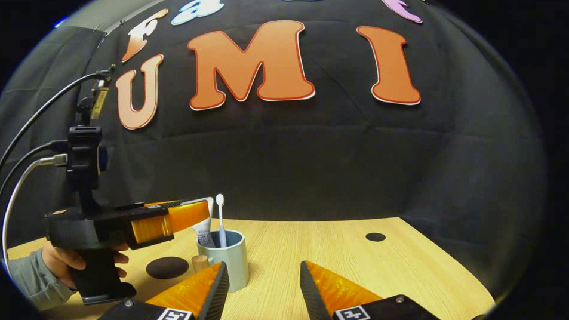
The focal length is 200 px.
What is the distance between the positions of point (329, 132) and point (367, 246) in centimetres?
30.5

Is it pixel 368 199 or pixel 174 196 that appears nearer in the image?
pixel 368 199

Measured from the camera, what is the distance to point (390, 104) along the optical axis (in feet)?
1.346

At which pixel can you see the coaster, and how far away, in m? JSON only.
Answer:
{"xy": [167, 267], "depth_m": 0.242}

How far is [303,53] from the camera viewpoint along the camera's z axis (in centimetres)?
41.0

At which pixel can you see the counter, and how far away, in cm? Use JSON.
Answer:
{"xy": [390, 273], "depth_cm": 22.5}

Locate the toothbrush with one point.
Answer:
(220, 219)

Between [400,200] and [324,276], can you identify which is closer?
[324,276]

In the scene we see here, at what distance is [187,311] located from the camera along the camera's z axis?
51mm

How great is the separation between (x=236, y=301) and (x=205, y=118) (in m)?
0.477

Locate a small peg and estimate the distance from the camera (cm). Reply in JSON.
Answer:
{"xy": [200, 262], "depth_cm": 16.9}

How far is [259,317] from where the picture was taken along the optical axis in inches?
5.99

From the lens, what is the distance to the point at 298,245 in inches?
14.65

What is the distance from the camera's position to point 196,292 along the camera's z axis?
0.076 m

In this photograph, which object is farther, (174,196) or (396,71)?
(174,196)

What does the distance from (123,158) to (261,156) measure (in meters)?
0.547

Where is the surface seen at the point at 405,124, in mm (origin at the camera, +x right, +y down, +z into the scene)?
(315, -114, 415)

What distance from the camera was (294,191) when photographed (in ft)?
1.649

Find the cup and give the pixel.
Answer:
(230, 265)

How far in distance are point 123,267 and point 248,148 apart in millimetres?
432

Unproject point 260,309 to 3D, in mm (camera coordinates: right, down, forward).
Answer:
(-23, 211, 168)

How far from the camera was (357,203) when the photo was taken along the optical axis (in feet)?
1.595
